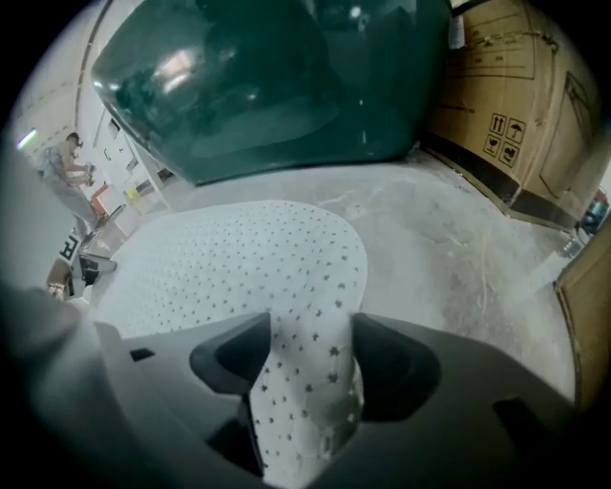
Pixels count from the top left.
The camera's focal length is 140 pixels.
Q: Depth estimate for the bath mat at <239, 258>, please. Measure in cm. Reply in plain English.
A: Approximately 16.0 centimeters.
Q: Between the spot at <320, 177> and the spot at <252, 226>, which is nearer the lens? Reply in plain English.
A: The spot at <252, 226> is closer to the camera.
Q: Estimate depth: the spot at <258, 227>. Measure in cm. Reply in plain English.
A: 19.3 centimeters from the camera.
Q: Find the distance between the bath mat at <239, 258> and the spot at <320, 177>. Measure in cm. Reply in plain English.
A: 22.8 centimeters or so.
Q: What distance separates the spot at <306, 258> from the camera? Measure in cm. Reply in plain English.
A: Depth: 14.7 centimeters.
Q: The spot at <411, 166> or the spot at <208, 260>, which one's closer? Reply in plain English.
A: The spot at <208, 260> is closest.
